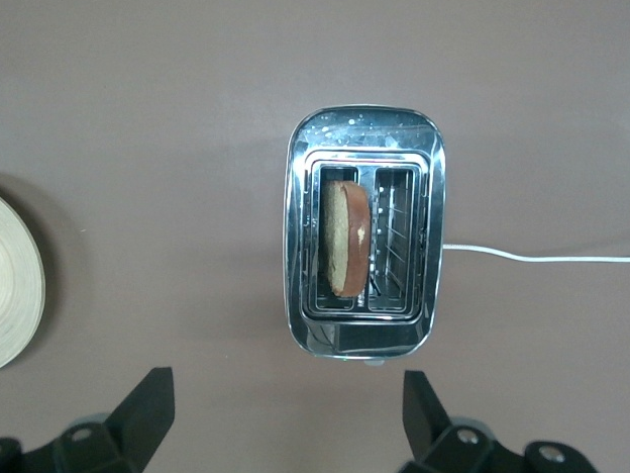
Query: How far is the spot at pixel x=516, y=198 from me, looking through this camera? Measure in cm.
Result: 55.1 cm
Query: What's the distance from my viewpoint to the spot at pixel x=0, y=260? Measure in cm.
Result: 54.6 cm
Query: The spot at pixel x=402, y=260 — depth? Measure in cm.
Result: 40.6 cm
